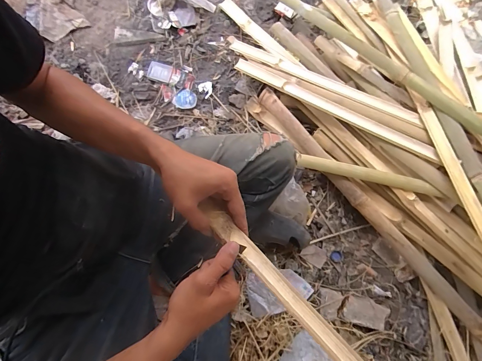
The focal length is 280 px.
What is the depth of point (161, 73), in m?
0.866
